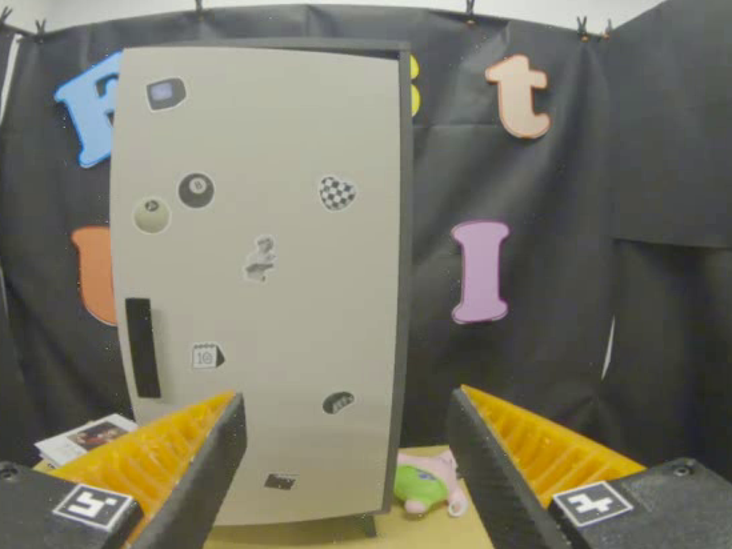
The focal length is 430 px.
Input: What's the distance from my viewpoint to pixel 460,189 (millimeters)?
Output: 1084 mm from the camera.
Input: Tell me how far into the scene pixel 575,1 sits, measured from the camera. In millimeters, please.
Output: About 1042 mm from the camera.
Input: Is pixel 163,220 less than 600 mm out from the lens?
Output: yep
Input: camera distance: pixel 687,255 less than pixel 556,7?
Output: yep
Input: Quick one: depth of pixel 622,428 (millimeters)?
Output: I'd estimate 1020 mm.
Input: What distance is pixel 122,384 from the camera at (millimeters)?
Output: It's roughly 1013 mm from the lens.
